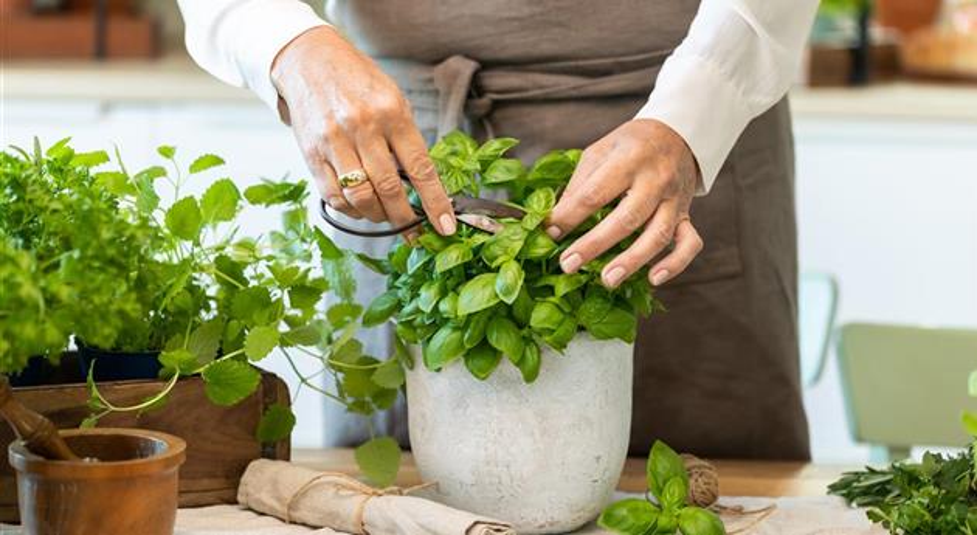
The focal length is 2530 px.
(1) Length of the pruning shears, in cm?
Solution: 16 centimeters
